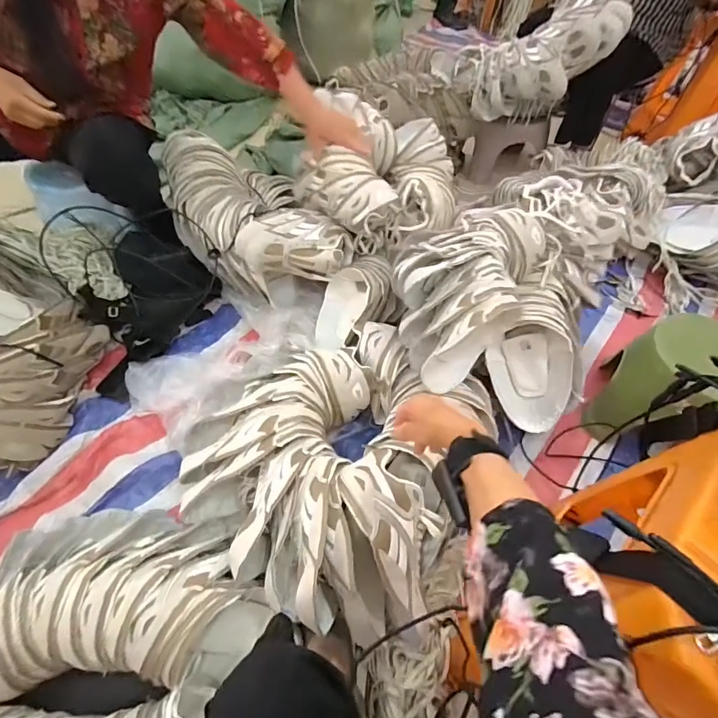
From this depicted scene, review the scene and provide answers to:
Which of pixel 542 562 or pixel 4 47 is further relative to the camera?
pixel 4 47

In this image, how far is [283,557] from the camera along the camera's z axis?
2.062 feet

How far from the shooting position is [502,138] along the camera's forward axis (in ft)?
4.503

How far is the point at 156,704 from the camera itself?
54.7cm

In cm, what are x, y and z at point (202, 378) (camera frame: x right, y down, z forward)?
(-33.6, 4.2, 91.8)

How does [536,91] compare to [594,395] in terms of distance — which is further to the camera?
[536,91]

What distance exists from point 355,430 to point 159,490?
39.1 centimetres

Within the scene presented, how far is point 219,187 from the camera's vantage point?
0.959 m

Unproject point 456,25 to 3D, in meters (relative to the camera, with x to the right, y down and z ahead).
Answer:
(0.507, -1.729, 2.218)

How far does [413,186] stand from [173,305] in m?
0.574

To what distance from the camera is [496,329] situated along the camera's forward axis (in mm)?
872

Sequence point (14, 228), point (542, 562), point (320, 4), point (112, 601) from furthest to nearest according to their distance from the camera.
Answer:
point (320, 4)
point (14, 228)
point (112, 601)
point (542, 562)

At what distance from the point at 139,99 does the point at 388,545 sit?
3.410 feet

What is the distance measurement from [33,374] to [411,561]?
2.418 feet

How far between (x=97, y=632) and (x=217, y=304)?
69.9cm

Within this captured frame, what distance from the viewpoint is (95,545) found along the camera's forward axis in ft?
2.146

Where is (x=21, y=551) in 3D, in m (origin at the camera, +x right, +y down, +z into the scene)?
(-0.510, 0.291, 0.647)

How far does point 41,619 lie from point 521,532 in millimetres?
630

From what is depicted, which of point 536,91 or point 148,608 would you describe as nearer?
point 148,608

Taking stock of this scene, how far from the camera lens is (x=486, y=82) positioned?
120.3 cm

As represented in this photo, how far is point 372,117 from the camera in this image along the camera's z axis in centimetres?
102.0

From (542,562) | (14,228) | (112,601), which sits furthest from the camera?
(14,228)

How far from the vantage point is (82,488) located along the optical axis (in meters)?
0.787
